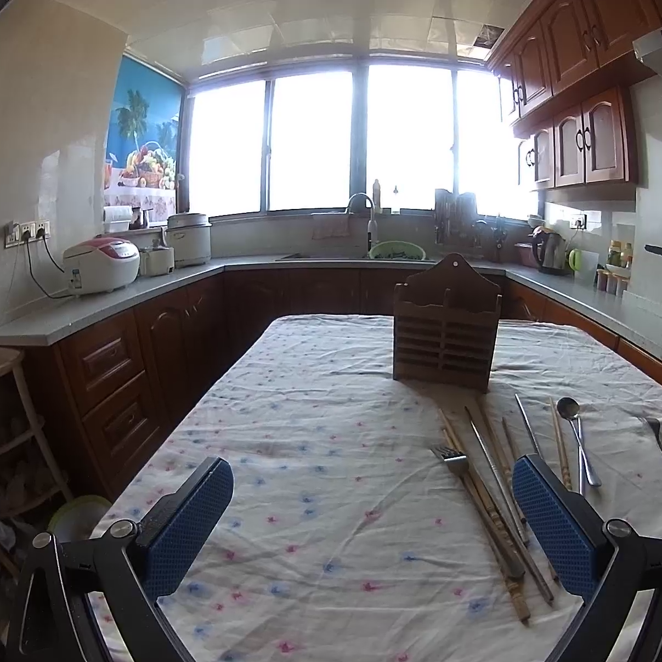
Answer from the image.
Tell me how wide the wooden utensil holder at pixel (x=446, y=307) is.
14.4 centimetres.

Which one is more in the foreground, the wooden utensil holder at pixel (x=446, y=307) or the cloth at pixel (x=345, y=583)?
The cloth.

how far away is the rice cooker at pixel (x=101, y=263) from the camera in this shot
92.1 centimetres.

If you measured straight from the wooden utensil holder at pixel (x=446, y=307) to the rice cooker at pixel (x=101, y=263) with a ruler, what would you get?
122.6 centimetres.

